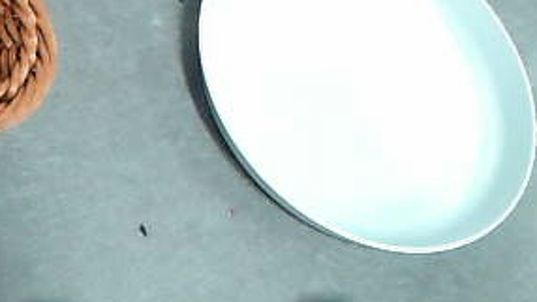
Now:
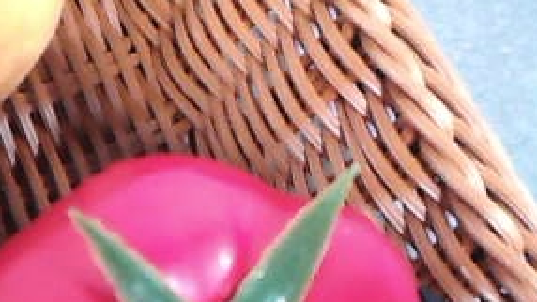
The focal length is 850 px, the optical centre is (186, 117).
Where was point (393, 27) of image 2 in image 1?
out of view
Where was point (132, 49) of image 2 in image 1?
out of view
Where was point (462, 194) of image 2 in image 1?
out of view
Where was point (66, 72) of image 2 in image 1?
out of view
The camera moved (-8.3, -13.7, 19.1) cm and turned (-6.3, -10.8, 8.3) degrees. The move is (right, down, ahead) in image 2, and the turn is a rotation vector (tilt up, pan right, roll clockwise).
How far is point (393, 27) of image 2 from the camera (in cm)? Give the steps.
Match in image 1: out of view, so can't triangulate
Depth by eye ≈ 14.9 cm
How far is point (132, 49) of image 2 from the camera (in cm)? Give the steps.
Match in image 1: out of view, so can't triangulate
Depth by eye ≈ 20.1 cm
